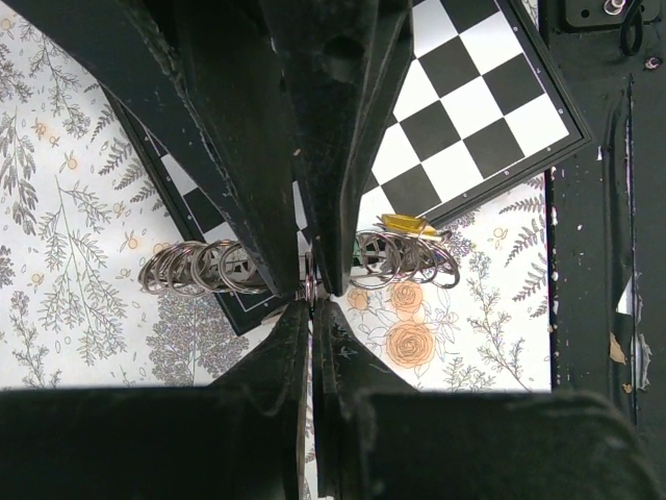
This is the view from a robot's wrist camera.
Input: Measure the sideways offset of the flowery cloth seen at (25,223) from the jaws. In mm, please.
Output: Left by 264 mm.
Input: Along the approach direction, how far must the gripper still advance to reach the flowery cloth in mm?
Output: About 194 mm.
